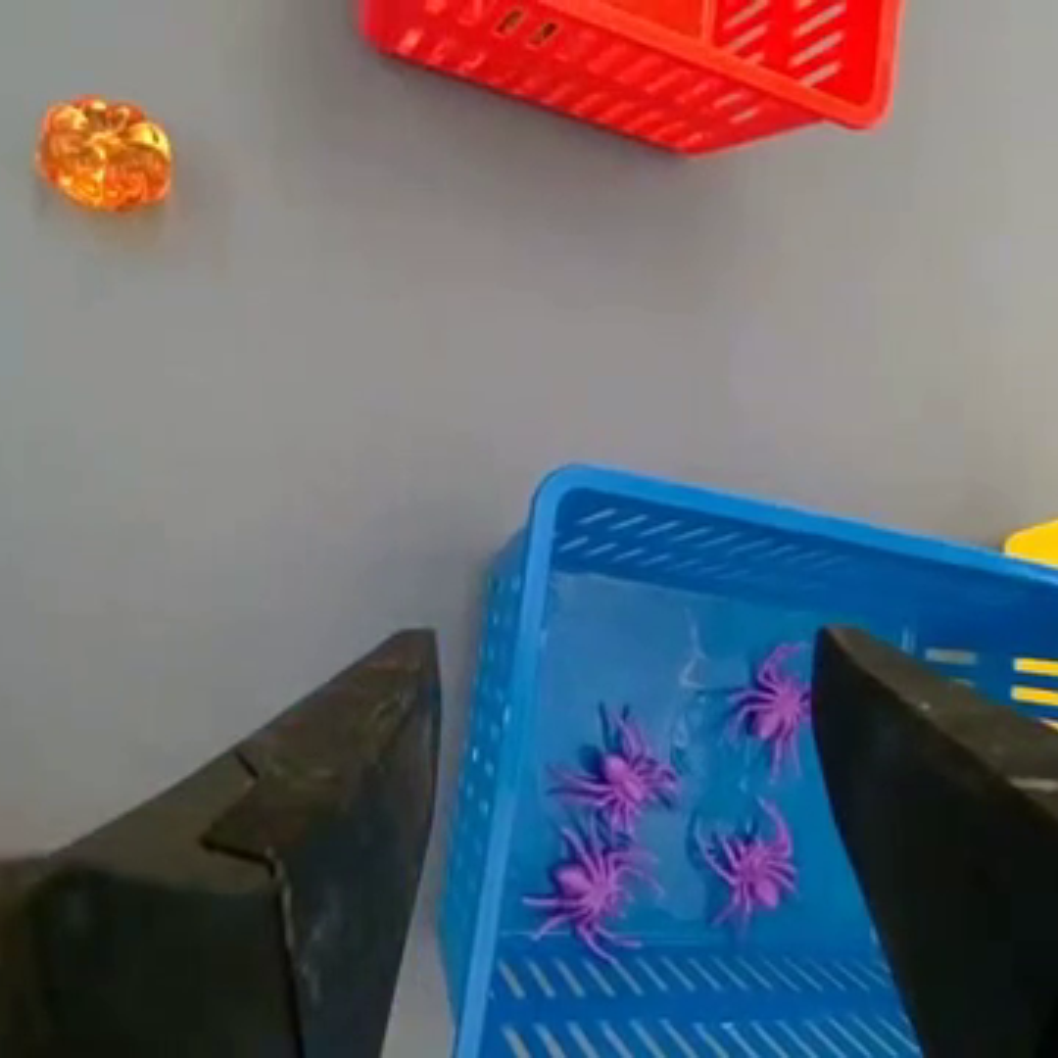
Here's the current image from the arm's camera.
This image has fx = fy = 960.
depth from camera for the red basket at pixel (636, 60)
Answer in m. about 0.191 m
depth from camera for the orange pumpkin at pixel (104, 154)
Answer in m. about 0.180 m
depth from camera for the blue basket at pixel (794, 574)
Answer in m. about 0.216 m
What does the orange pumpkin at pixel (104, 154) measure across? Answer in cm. about 2.4 cm
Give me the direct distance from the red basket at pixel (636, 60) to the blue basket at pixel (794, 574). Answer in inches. about 4.5 in
